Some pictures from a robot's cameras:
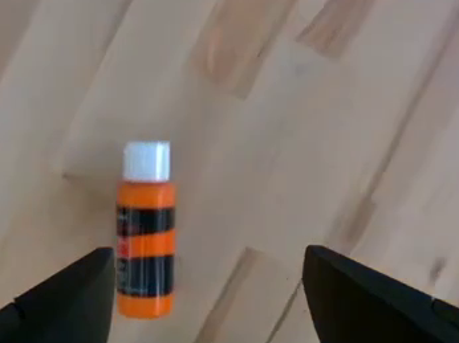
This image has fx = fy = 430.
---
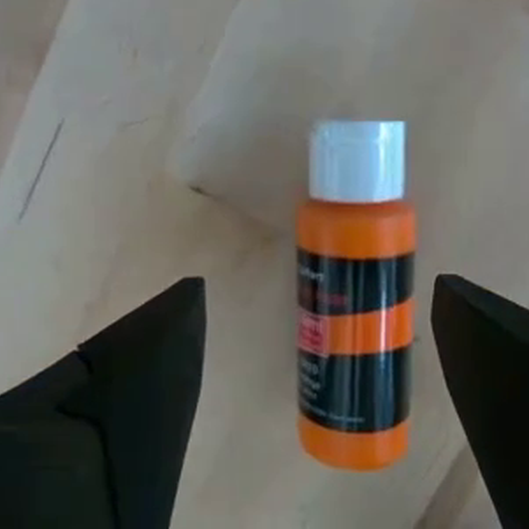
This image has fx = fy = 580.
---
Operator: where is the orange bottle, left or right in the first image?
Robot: left
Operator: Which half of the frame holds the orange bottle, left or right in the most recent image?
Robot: right
